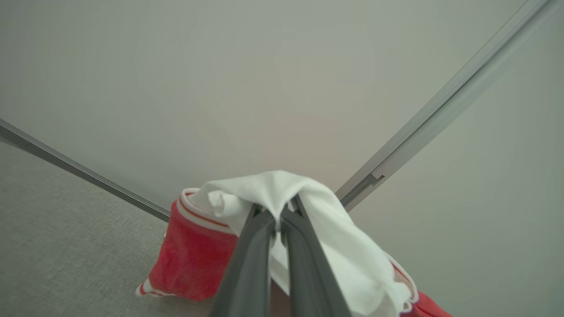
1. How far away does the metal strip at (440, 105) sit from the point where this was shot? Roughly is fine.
441 mm, roughly.
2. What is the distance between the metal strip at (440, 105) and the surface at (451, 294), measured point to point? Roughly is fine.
Just about 710 mm.
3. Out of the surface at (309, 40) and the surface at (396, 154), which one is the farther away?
The more distant is the surface at (396, 154).
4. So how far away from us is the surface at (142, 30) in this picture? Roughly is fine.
I'd say 386 mm.
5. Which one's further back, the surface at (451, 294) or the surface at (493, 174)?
The surface at (451, 294) is the more distant one.
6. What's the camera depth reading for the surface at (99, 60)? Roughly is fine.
Roughly 414 mm from the viewpoint.
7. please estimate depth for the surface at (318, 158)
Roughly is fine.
Somewhere near 510 mm.
